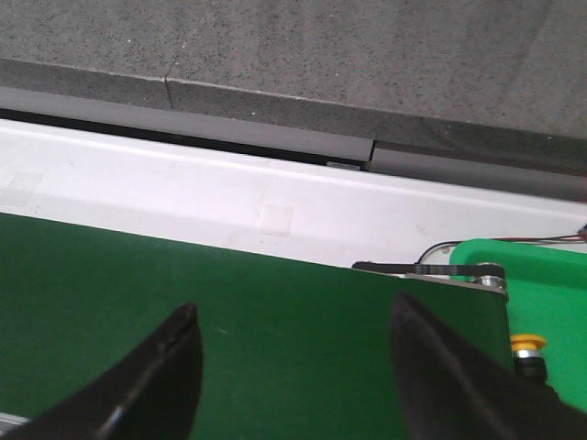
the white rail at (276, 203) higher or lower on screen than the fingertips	higher
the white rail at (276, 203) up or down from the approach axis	down
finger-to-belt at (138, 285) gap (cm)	25
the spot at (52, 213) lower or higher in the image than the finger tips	higher
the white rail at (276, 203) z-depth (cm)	47
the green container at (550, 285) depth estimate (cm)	41
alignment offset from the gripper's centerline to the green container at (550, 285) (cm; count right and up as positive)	[23, -14]
